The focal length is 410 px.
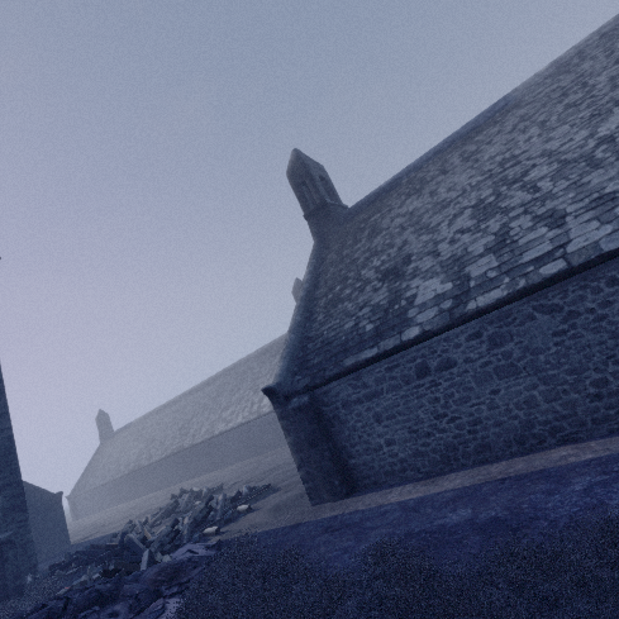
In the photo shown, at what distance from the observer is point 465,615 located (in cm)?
387

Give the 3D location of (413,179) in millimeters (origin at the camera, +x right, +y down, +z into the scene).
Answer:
(3732, -4792, 14900)

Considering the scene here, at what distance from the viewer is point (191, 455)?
1539 inches

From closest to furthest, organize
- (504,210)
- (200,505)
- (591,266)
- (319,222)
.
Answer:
1. (591,266)
2. (504,210)
3. (200,505)
4. (319,222)

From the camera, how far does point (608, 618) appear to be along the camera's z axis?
130 inches

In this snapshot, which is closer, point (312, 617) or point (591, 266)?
point (312, 617)

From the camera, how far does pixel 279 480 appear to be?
1755cm

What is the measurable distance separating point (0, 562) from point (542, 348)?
17.4 metres

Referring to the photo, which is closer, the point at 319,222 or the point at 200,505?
the point at 200,505

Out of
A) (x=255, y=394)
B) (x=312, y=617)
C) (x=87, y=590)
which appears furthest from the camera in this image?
(x=255, y=394)

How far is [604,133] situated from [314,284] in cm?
895

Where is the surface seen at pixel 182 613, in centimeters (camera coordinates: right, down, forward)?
(-204, 481, 662)

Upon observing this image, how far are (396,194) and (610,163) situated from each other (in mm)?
7050

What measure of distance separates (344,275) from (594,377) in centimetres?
742

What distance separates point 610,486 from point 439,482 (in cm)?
345

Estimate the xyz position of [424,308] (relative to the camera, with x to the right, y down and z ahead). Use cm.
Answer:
(267, -6, 988)

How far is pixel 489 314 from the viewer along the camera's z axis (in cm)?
881

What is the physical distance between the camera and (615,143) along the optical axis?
8966 mm

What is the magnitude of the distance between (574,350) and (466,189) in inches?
224

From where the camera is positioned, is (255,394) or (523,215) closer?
(523,215)

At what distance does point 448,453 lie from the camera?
9.44 metres

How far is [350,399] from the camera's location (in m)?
10.7

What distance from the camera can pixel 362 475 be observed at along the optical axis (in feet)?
34.9
